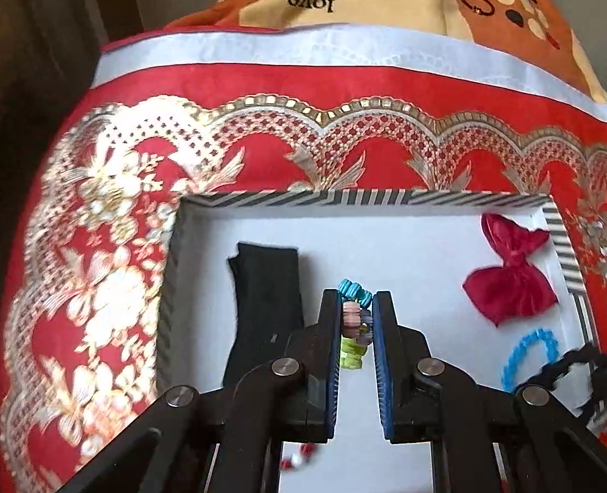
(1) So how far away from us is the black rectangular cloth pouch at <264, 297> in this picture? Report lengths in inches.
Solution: 9.0 inches
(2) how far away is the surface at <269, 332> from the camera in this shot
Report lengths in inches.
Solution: 8.6 inches
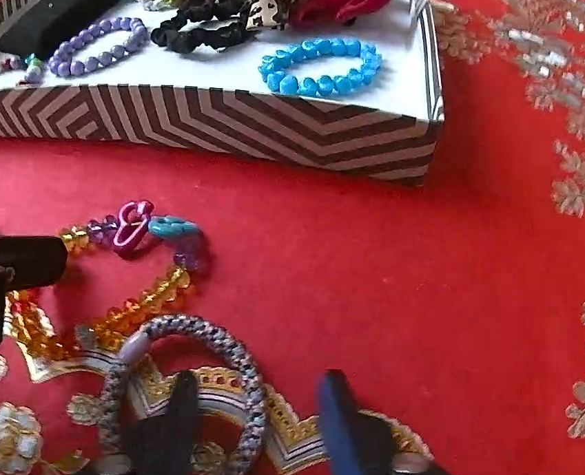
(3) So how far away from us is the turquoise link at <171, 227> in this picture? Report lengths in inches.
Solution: 5.9 inches
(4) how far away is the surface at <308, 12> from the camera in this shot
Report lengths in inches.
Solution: 9.3 inches
